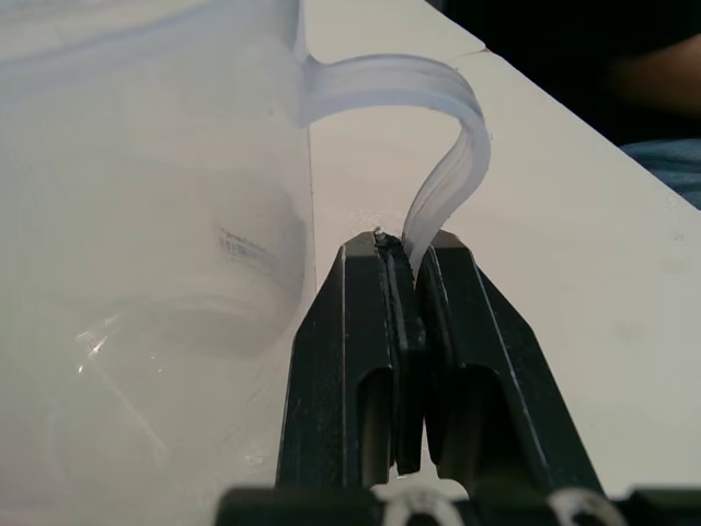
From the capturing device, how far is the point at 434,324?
6.1cm

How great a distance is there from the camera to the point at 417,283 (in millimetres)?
68

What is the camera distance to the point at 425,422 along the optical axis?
0.204 feet

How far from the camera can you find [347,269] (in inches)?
2.66

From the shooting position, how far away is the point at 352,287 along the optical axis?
0.212 ft

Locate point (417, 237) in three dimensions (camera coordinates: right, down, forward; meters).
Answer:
(0.011, -0.004, 0.070)

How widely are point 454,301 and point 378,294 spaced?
0.011 meters

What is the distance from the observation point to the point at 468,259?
67 mm

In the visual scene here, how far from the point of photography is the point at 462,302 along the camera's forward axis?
0.061m

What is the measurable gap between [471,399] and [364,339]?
0.016 metres

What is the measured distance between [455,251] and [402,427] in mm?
28

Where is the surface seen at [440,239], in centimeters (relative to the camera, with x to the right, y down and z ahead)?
(1.5, -0.3, 7.1)

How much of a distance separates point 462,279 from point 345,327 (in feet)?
0.062

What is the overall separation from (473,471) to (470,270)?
0.028 meters

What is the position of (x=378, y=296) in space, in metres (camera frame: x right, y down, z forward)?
(0.004, 0.005, 0.063)

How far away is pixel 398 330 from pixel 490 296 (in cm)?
1.5

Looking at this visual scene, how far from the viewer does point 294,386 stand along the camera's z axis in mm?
55

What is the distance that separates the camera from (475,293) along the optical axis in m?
0.062
